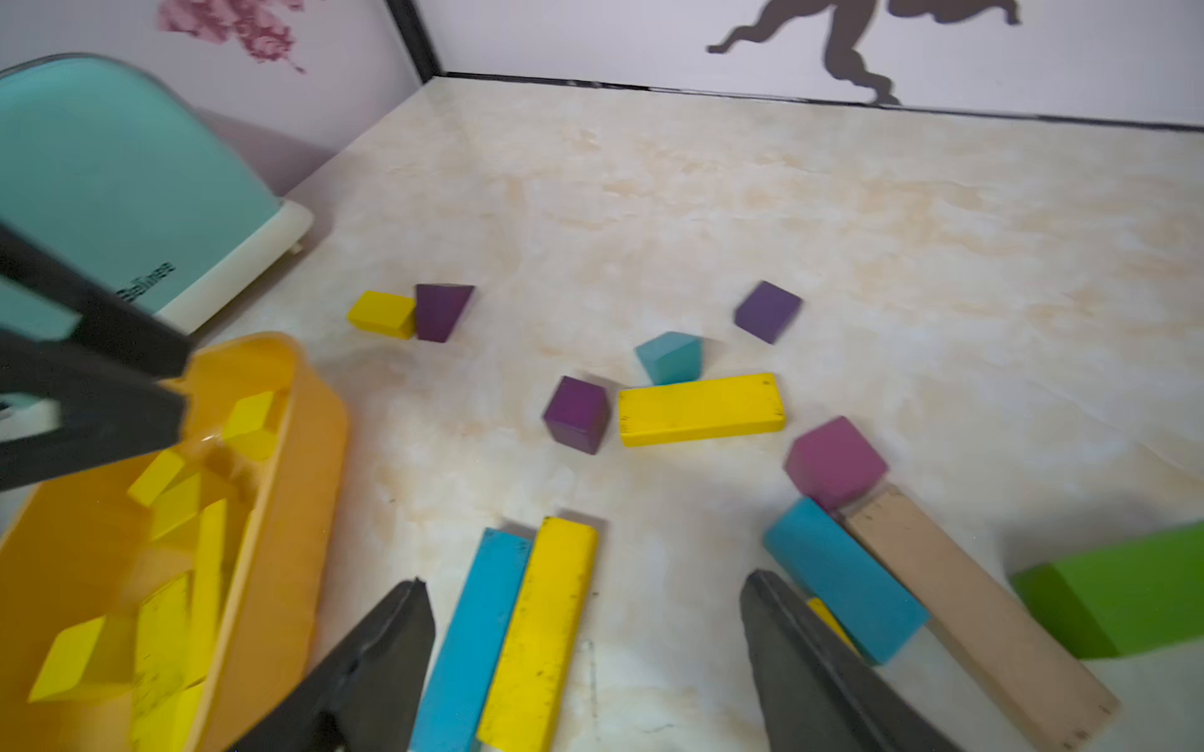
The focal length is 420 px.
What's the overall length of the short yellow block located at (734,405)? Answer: 0.091m
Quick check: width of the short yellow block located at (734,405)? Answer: 0.032m
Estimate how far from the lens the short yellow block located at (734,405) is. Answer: 0.238m
